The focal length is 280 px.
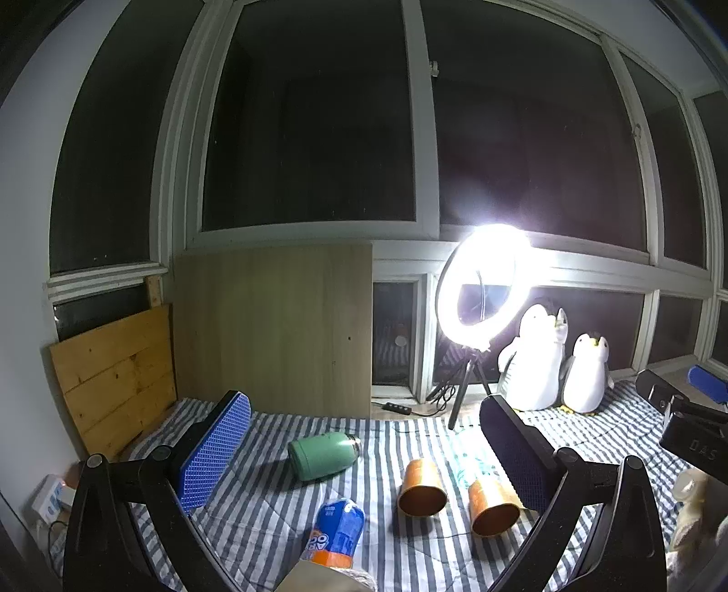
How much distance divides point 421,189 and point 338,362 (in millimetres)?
459

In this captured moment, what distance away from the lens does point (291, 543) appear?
0.293m

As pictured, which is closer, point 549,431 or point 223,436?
point 223,436

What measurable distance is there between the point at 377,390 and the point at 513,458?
0.722 meters

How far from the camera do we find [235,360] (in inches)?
25.90

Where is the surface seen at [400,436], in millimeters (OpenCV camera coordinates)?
(77, 276, 570)

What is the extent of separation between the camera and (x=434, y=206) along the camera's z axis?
63.6cm

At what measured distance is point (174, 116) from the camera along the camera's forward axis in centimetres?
56.4

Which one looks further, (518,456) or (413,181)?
(413,181)

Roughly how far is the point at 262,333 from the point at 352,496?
1.405 ft

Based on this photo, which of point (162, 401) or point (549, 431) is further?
point (162, 401)

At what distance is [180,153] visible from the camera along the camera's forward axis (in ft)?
2.040

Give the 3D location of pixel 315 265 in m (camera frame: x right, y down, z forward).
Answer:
(-0.115, -0.106, 0.642)

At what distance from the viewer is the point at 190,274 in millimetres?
668

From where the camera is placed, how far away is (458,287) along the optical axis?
501 mm

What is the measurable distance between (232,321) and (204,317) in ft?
0.305

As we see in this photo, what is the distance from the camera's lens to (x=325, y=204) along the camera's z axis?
2.197ft

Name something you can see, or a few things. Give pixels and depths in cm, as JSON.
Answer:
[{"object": "green flask", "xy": [323, 456], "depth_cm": 43.7}, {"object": "blue drink bottle", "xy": [339, 531], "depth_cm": 27.6}]
